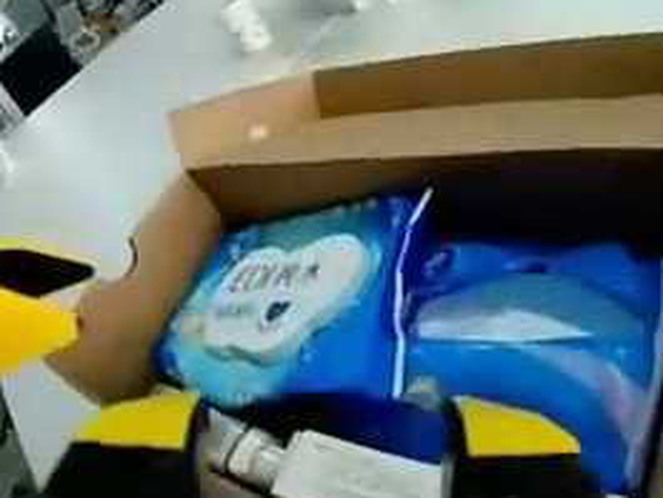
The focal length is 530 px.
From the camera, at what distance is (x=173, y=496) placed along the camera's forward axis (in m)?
0.071

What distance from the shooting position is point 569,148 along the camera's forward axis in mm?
186

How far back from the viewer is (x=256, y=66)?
679mm

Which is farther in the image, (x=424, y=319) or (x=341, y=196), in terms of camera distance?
(x=341, y=196)

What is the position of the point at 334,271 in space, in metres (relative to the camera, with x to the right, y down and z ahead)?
(0.001, 0.011, 0.248)

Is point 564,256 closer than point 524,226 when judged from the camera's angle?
Yes

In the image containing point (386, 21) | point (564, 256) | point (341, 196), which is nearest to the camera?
point (564, 256)

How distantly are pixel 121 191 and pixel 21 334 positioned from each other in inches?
19.26

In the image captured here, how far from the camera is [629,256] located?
0.595 ft

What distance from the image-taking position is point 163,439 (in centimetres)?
8.7

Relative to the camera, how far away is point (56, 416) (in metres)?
0.360

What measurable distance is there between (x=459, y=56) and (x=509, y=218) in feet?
0.574

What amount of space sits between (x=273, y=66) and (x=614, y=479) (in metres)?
0.619

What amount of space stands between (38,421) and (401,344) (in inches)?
12.94

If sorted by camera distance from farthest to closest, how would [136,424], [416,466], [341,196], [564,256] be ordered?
[341,196] > [564,256] > [416,466] > [136,424]

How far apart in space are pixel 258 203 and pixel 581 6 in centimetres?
35.0

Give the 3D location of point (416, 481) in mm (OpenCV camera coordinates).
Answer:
(27, 76, 158)

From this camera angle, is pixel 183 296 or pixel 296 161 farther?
pixel 183 296

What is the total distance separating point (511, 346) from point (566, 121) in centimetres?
12.8

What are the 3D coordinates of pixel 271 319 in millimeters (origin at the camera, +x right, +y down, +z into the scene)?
(-28, 34, 250)

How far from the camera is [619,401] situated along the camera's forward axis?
149 mm

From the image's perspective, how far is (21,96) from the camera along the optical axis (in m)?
2.207

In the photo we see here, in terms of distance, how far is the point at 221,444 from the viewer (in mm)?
244
